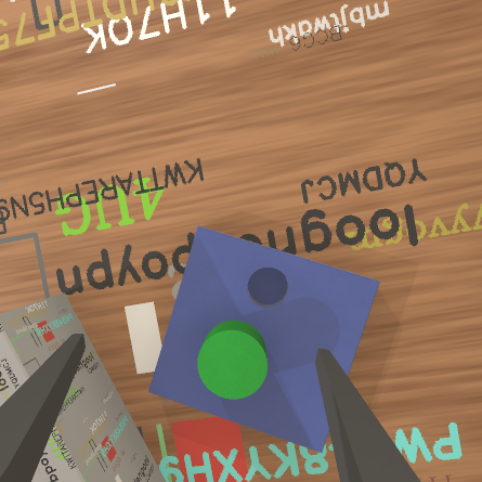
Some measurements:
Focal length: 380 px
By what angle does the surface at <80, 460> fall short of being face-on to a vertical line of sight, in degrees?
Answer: 89
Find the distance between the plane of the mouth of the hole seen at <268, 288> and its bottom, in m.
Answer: 0.011
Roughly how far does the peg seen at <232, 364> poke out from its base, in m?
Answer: 0.020
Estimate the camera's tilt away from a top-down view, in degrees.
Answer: 3
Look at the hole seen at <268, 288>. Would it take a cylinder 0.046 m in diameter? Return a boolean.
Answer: False
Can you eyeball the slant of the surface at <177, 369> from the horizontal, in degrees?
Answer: 0
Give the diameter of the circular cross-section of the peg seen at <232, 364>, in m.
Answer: 0.033
